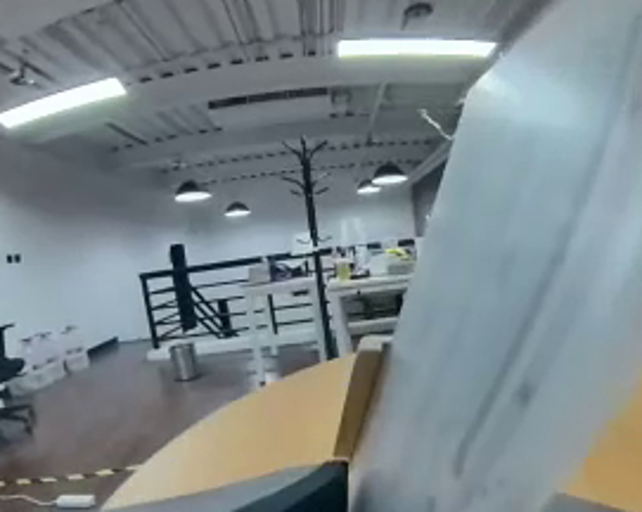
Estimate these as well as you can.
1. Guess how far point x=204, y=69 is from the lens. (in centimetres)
390.1 cm
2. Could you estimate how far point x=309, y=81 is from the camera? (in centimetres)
388.8 cm
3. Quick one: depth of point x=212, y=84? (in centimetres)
393.3 cm
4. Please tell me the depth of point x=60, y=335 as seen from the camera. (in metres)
4.109 m
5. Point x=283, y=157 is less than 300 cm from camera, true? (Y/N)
N
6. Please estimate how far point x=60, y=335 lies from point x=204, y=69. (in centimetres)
359.6 cm
